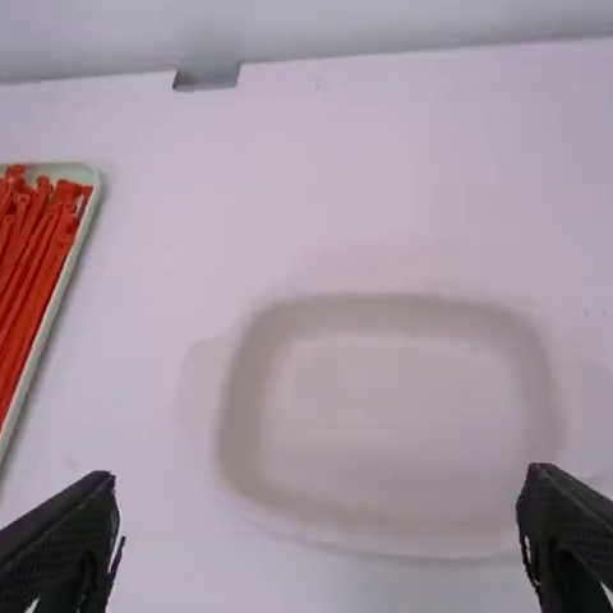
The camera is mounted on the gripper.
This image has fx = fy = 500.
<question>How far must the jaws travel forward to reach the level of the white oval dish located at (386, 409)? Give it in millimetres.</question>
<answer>178 mm.</answer>
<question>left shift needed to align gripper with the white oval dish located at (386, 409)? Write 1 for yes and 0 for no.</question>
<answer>0</answer>
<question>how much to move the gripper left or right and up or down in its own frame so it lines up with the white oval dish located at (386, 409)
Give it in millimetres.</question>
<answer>Right: 40 mm and down: 113 mm.</answer>
